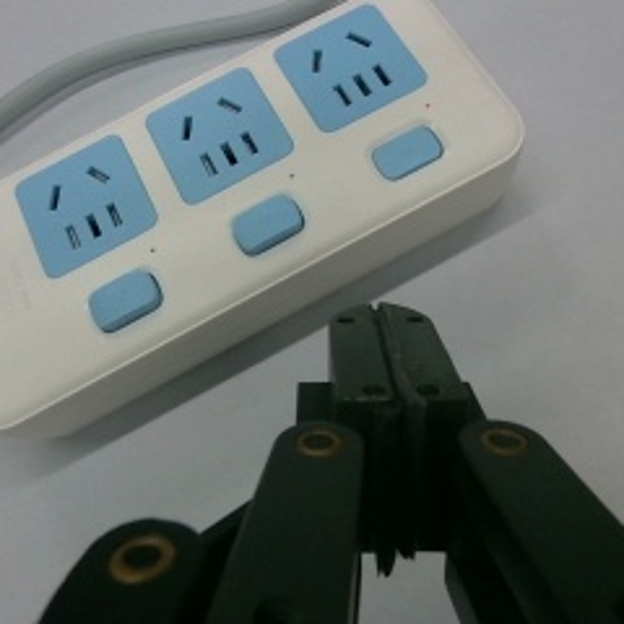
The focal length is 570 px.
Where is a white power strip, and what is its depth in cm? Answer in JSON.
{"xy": [167, 235], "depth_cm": 15.2}
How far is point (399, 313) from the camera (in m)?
0.119
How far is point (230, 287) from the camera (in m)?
0.146
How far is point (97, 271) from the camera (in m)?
0.151
